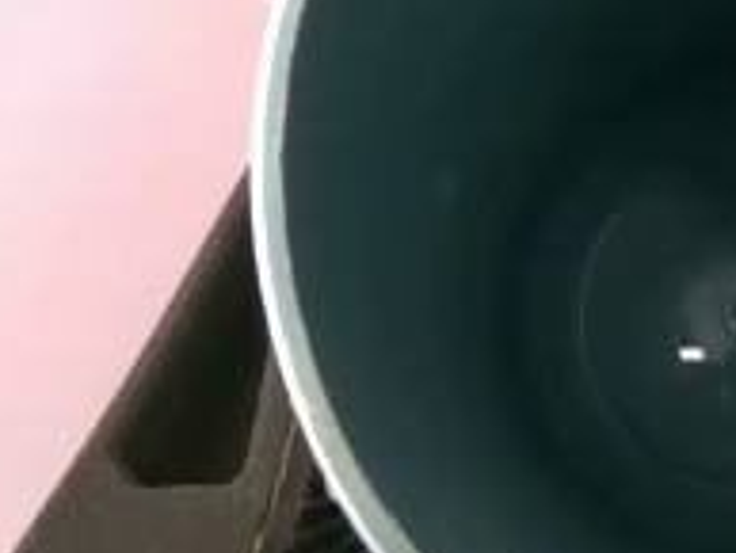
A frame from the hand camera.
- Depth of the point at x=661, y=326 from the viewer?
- Roughly 0.140 m
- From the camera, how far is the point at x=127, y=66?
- Roughly 0.425 m
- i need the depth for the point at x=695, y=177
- Roughly 0.139 m
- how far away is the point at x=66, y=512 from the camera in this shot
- Roughly 0.088 m
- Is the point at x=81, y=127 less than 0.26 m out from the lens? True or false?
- False
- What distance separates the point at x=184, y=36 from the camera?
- Roughly 0.428 m
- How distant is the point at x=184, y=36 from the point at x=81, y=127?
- Roughly 0.044 m
